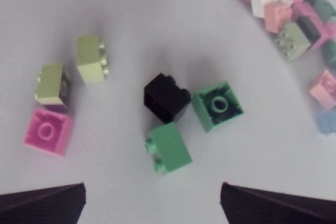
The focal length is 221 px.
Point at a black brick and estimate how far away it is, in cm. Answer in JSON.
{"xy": [165, 95], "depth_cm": 16.0}
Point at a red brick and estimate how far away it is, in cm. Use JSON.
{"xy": [48, 130], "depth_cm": 16.1}
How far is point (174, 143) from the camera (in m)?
0.151
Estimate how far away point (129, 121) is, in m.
0.185
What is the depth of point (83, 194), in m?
0.112
